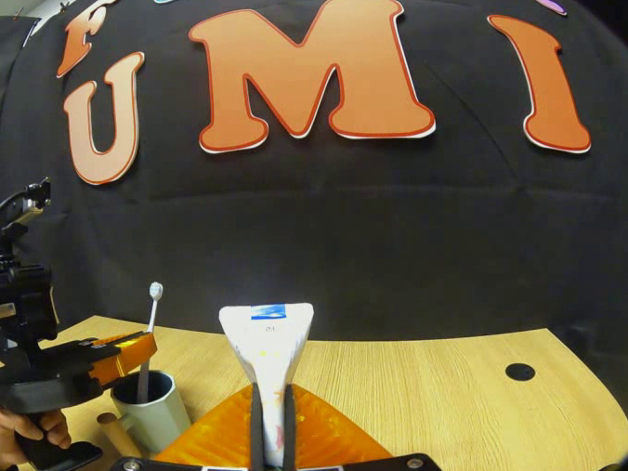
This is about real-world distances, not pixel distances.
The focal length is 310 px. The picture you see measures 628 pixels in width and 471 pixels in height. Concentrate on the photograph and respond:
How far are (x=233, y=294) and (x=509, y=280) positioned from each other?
486 millimetres

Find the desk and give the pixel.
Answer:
(461, 418)

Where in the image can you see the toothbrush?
(156, 292)

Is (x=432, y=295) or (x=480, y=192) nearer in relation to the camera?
(x=480, y=192)

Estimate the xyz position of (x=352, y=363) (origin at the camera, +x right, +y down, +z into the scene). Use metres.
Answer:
(0.067, 0.225, 0.424)

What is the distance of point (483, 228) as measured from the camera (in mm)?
395

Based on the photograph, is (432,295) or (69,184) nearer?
(432,295)

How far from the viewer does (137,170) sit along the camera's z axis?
1.584 ft

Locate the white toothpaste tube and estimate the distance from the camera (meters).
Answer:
[267, 353], 0.134 meters

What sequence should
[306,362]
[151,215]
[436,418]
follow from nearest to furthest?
[436,418] → [306,362] → [151,215]

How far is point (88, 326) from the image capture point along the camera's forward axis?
1.766 ft

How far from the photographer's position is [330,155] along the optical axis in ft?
1.348

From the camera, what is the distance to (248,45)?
0.374 meters

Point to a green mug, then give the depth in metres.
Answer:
(115, 432), 0.167 metres

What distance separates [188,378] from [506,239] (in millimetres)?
554

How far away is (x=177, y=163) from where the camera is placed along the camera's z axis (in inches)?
18.17

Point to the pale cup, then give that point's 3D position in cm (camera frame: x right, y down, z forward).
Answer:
(154,409), at (-14.5, 18.6, 20.4)

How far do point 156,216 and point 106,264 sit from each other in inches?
8.74

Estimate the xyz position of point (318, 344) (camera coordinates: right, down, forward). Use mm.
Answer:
(12, 218, 495)

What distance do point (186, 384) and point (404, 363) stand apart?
0.340 metres

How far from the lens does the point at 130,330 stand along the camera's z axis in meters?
0.539

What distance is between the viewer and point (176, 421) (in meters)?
0.224
